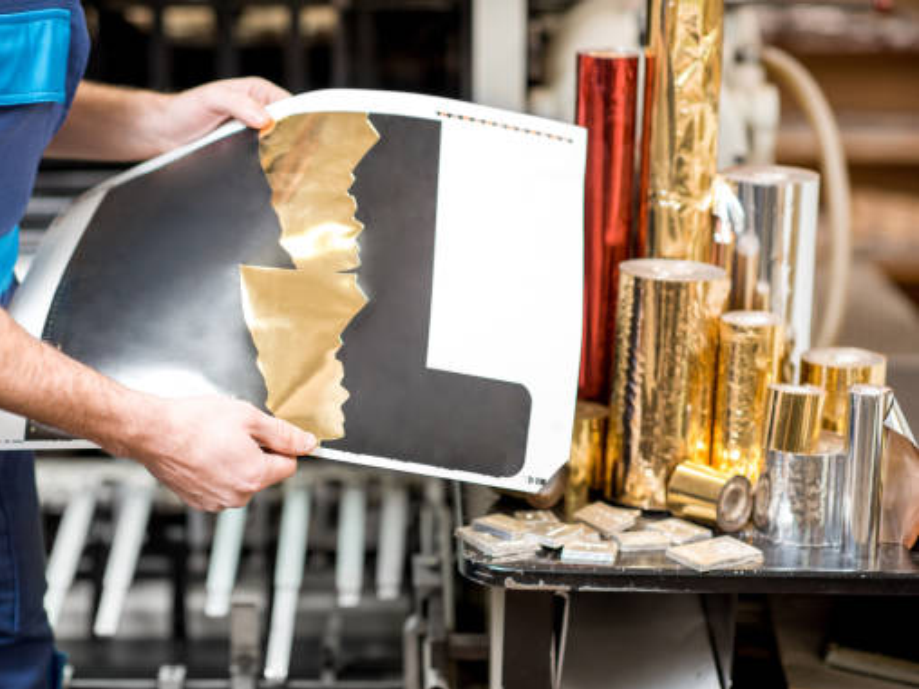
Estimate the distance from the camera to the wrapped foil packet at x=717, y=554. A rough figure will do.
approximately 1.5 m
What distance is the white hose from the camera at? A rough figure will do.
approximately 2.3 m
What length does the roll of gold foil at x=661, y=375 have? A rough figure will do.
approximately 0.2 m
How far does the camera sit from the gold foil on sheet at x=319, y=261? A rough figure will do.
approximately 1.5 m
